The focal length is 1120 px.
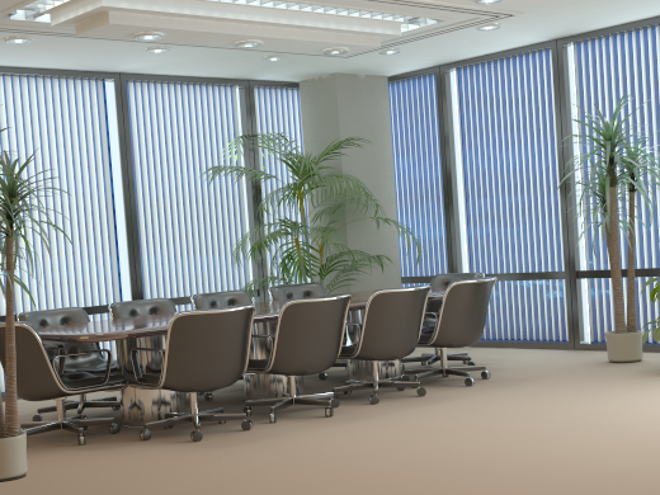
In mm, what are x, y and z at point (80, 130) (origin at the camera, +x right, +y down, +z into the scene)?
(-2415, -1131, 10849)

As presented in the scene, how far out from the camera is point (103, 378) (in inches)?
299

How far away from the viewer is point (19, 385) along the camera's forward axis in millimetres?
7428

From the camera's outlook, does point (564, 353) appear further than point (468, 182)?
No

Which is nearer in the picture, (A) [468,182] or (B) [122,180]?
(B) [122,180]

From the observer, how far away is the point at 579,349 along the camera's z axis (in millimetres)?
11014

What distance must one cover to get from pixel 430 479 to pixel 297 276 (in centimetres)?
643

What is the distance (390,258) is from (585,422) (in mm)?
5757

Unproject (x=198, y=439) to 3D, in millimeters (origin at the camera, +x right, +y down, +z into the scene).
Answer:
(-856, 1253, 7213)

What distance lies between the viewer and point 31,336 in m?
7.26

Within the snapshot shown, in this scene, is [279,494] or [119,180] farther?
[119,180]

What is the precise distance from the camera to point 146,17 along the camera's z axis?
8.04 metres

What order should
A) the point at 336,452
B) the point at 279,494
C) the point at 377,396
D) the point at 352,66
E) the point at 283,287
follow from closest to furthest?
1. the point at 279,494
2. the point at 336,452
3. the point at 377,396
4. the point at 283,287
5. the point at 352,66

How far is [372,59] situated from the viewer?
449 inches

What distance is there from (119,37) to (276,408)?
2982 mm

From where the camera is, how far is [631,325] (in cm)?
987

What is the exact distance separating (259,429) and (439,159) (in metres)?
5.64

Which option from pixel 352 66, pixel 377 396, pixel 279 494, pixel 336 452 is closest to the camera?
pixel 279 494

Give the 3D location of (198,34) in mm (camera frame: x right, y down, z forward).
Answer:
(-991, -1595, 8498)

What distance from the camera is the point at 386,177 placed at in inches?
495

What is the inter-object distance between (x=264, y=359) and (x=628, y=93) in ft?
15.6

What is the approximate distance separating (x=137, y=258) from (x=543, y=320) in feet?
13.7

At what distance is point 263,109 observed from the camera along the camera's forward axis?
12426 millimetres
